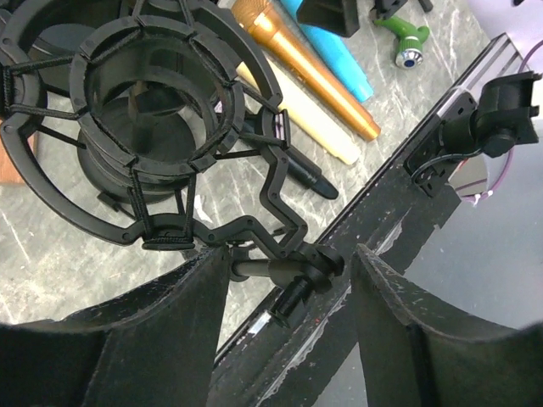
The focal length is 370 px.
The spot at pixel (529, 322) appears at a camera distance of 56.2 cm.
The real-world distance between the spot at pixel (121, 271) and the spot at pixel (529, 322) is approximately 61.6 cm.
The 3D distance between the spot at pixel (171, 333) and the spot at pixel (328, 153) comes to 40.5 cm.
